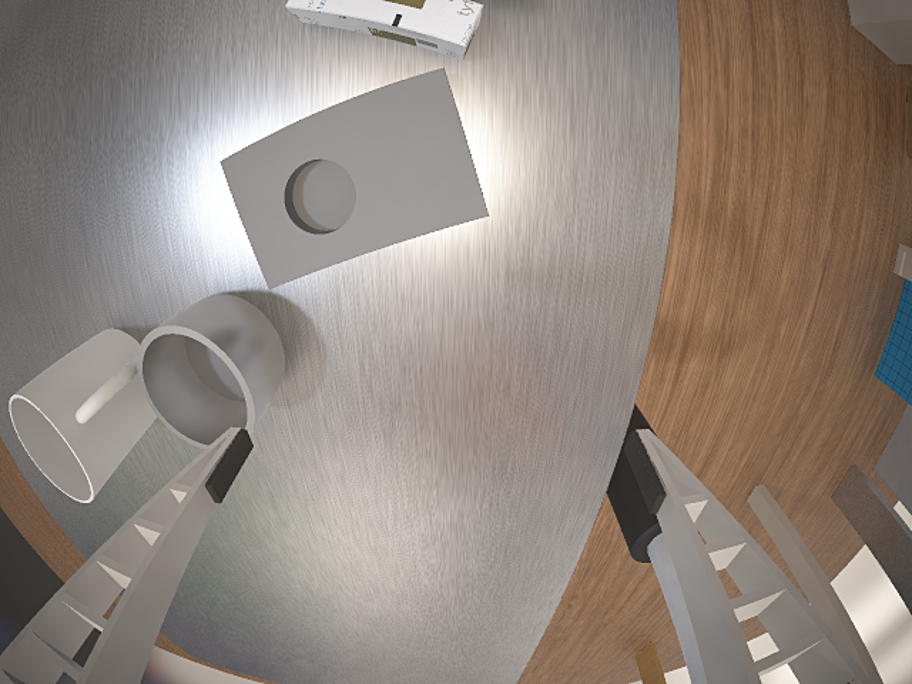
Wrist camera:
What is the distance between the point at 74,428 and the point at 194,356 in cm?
11

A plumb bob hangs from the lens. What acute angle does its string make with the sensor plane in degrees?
64

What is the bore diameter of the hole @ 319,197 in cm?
4

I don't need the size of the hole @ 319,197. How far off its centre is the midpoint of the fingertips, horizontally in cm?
8

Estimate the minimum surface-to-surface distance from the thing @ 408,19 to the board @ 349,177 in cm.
1

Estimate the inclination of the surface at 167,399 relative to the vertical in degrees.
0

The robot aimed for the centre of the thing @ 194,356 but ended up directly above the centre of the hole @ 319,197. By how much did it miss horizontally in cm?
13

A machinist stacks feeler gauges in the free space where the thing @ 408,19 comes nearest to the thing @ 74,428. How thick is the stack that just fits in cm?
23

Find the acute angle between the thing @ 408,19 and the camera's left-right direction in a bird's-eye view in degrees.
20

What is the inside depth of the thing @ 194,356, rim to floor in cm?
5

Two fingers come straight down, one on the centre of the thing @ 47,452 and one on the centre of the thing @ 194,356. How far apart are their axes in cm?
13

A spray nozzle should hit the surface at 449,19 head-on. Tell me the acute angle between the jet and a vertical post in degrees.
0

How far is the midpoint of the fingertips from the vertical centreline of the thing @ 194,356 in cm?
16

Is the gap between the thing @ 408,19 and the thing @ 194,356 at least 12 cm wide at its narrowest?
Yes

